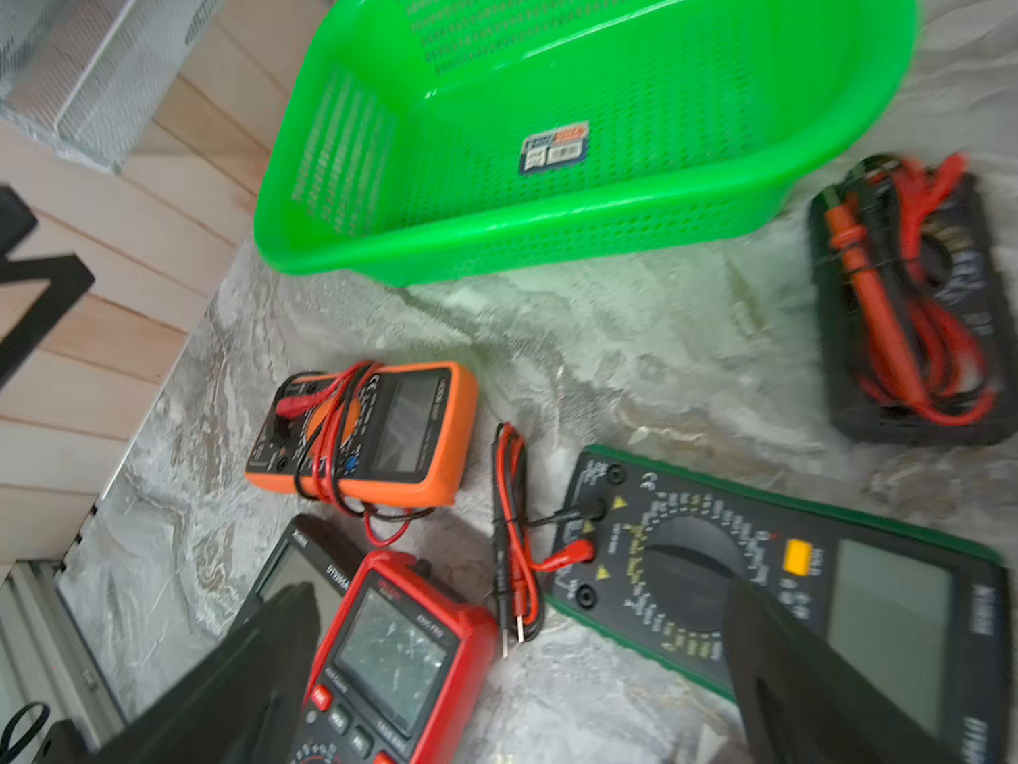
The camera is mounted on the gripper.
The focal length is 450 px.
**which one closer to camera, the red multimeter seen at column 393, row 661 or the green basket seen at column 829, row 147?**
green basket

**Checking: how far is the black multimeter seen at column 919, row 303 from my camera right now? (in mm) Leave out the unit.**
189

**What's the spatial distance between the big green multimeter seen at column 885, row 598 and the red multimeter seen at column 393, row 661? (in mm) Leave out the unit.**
217

